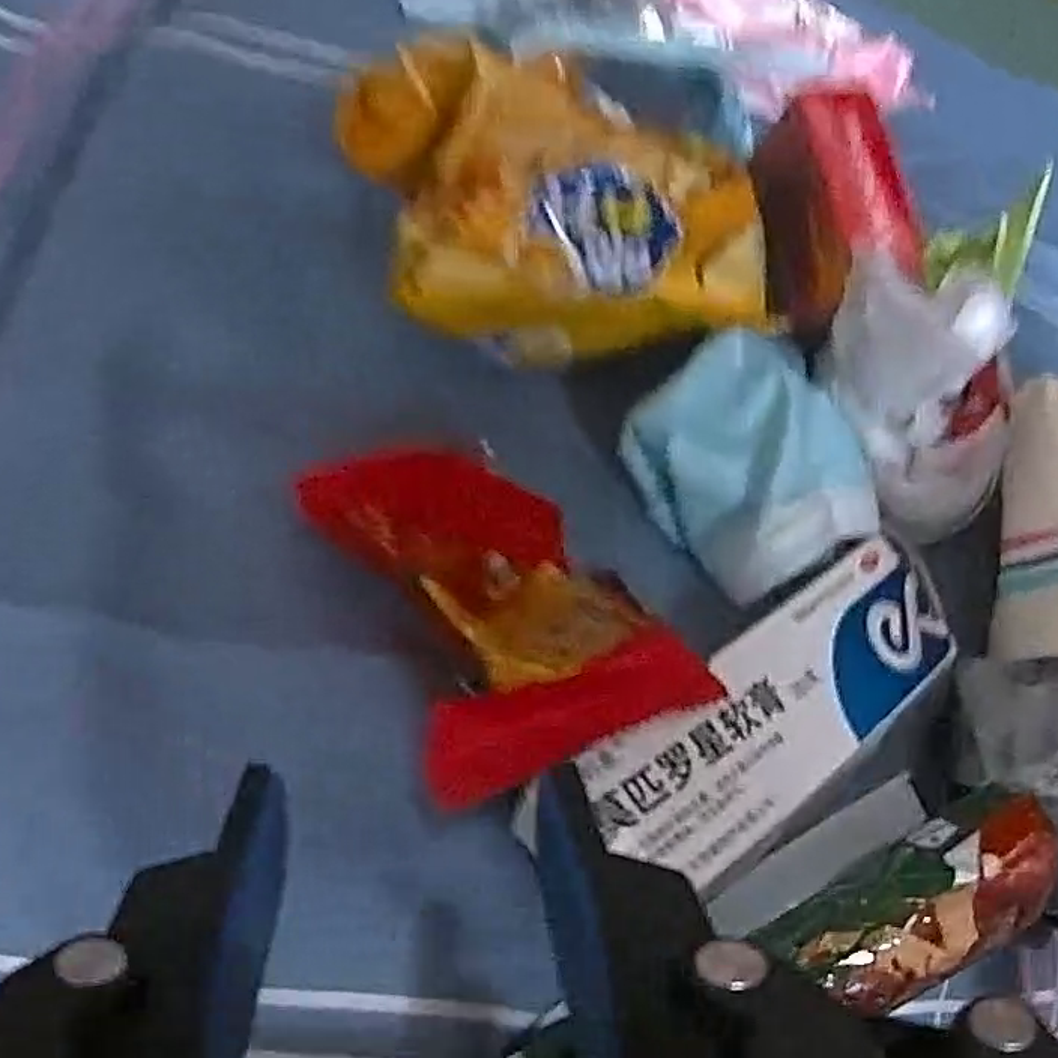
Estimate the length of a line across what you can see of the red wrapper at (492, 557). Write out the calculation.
Real span ≈ 7.5 cm
Endpoints: (443, 449), (581, 751)
Span in pixels = √((581 − 443)² + (751 − 449)²) = 332 px
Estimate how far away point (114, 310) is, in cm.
24.1
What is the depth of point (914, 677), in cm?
22.0
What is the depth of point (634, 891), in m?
0.09
